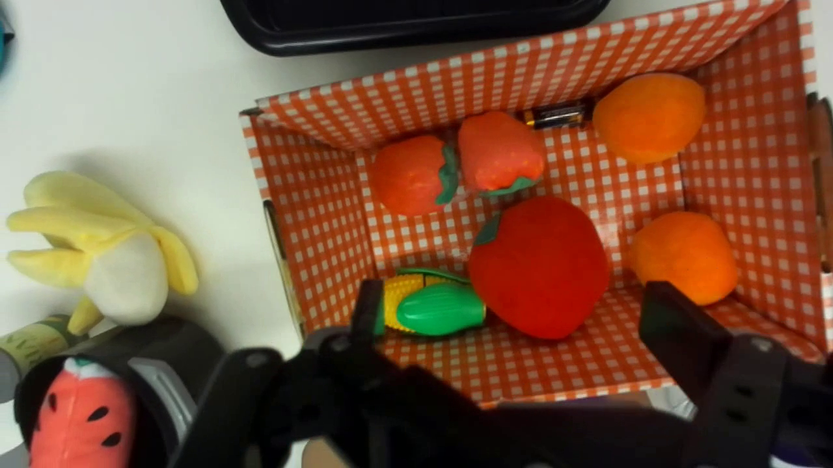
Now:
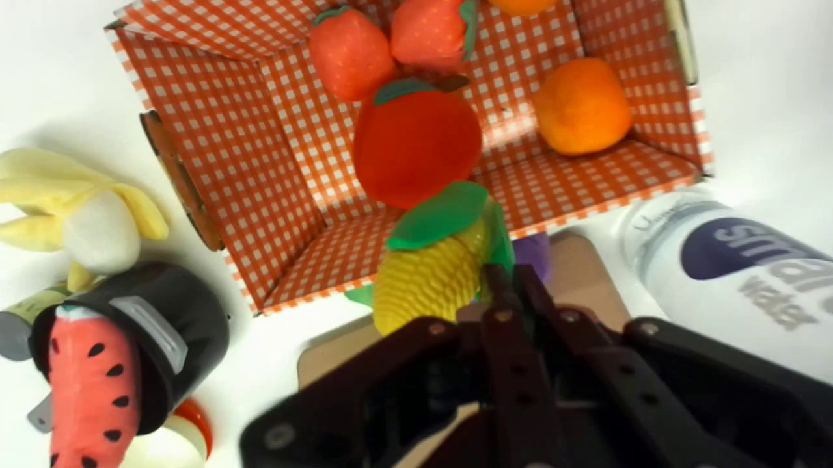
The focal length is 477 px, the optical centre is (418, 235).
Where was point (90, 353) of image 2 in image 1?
[90, 417]
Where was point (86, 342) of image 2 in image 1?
[90, 404]
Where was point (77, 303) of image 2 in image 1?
[92, 359]
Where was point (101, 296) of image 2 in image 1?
[117, 353]
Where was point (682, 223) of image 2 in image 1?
hidden
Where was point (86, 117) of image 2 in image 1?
[140, 153]
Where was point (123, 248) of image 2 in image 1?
[151, 300]
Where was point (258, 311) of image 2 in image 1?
hidden
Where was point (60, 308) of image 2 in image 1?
[71, 360]
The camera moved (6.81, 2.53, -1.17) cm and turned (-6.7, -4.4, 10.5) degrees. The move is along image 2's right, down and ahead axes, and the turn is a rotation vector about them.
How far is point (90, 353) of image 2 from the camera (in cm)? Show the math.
Same point in image 1: (90, 417)
Lens distortion: small
With the camera's turn undone = (90, 417) rotated by (6.7, 4.4, -10.5) degrees = (183, 397)
Disparity in x = 183 − 90 = 93 px
Pixels from centre = 183 − 418 = -235 px
Depth = (focal length × move right − pixels from centre × move ahead) / disparity = (477 × 6.81 − (-235) × (-1.17)) / 93 = (3248.37 − 274.95) / 93 = 2973.42 / 93 = 32.0 cm
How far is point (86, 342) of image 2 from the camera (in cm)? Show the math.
Same point in image 1: (90, 404)
Lens distortion: small
With the camera's turn undone = (90, 404) rotated by (6.7, 4.4, -10.5) degrees = (180, 386)
Disparity in x = 180 − 86 = 94 px
Pixels from centre = 180 − 418 = -238 px
Depth = (focal length × move right − pixels from centre × move ahead) / disparity = (477 × 6.81 − (-238) × (-1.17)) / 94 = (3248.37 − 278.46) / 94 = 2969.91 / 94 = 31.6 cm
